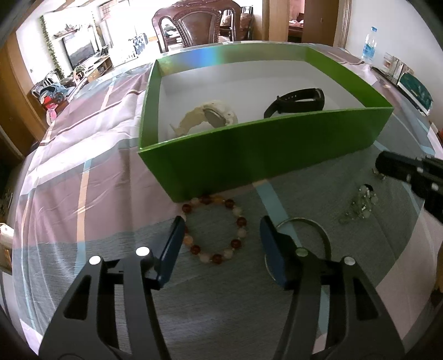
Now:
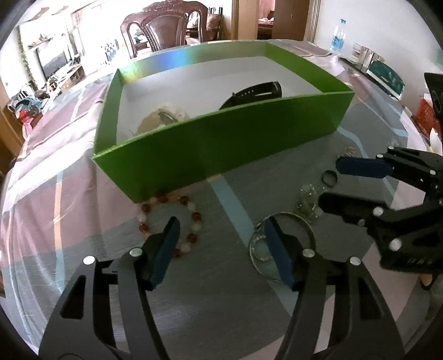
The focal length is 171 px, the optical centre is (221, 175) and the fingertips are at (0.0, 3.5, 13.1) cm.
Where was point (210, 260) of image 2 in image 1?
[252, 267]
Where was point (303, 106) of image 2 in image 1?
[346, 119]
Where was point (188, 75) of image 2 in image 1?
[227, 73]
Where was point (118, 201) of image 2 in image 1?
[154, 198]
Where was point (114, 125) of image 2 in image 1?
[156, 118]
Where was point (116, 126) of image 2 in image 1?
[158, 120]
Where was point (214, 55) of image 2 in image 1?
[253, 55]
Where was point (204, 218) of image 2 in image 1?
[249, 224]
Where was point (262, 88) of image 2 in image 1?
[305, 94]
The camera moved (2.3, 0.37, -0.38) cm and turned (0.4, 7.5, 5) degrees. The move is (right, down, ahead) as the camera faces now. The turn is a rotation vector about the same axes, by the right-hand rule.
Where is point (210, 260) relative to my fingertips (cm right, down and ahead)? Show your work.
Same point in image 1: (252, 267)
Lens distortion: too large to triangulate
Estimated depth ≈ 12.2 cm
Right of the camera ≈ -0.9 cm
Down from the camera ≈ 6.6 cm
From the fingertips = (right, down, depth) - fingertips = (-0.9, 6.6, 12.2) - (0.0, 3.5, 13.1) = (-0.9, 3.1, -0.9) cm
Between the fingers? no
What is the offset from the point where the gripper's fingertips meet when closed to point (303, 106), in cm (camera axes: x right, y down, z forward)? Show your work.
Same point in image 1: (346, 119)
Lens distortion: too large to triangulate
Estimated depth ≈ 13.0 cm
Right of the camera ≈ 7.2 cm
Down from the camera ≈ -6.1 cm
From the fingertips = (right, down, depth) - fingertips = (7.2, -6.1, 13.0) - (0.0, 3.5, 13.1) = (7.2, -9.6, -0.1) cm
Between the fingers? no
